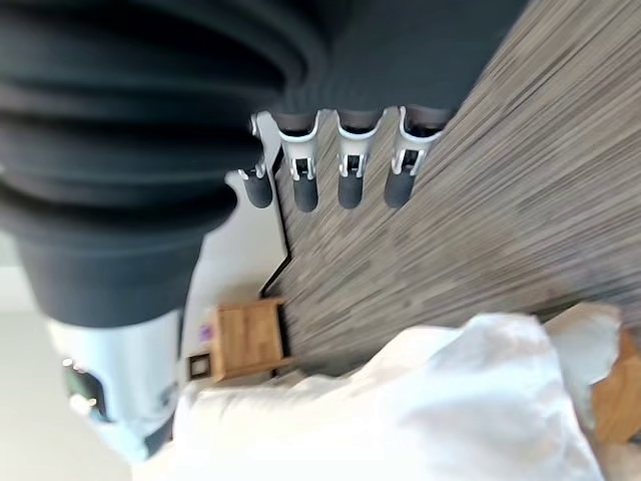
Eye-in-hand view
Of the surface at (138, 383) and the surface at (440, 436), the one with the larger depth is the surface at (440, 436).
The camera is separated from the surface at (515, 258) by 25.8 inches.
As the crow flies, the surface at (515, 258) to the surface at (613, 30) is 16.0 inches.
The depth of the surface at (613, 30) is 19.3 inches.
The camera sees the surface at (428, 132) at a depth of 4.8 inches.
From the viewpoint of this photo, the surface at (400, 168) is 5.7 inches away.
